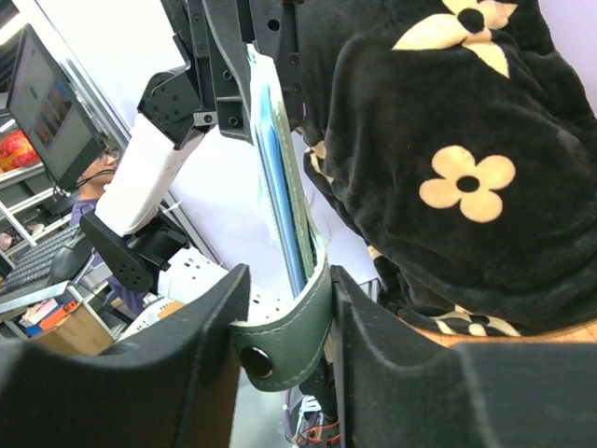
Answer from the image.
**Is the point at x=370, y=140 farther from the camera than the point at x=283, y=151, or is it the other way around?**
The point at x=370, y=140

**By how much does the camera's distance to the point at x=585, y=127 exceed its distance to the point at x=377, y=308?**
~40.3 cm

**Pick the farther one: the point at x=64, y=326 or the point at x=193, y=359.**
The point at x=64, y=326

